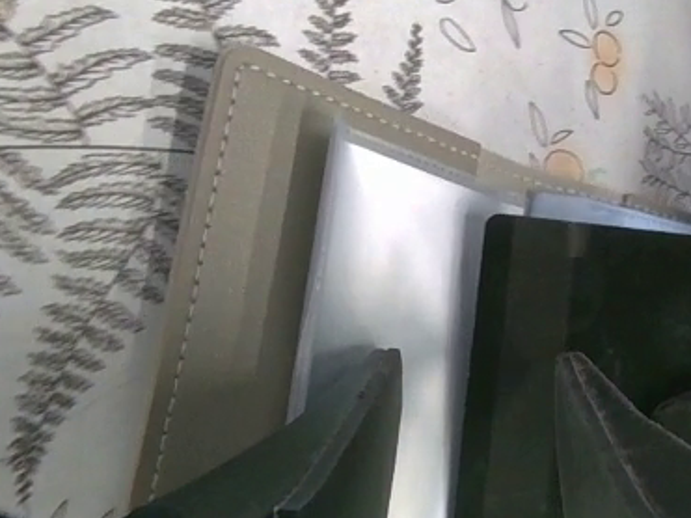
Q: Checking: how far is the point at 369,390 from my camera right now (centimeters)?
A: about 12 cm
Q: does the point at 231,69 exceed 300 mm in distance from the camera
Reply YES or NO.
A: NO
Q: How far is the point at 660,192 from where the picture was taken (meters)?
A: about 0.20 m
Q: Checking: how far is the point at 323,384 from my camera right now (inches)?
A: about 6 in
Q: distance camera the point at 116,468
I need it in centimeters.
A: about 13 cm
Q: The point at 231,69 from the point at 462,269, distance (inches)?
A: about 2 in
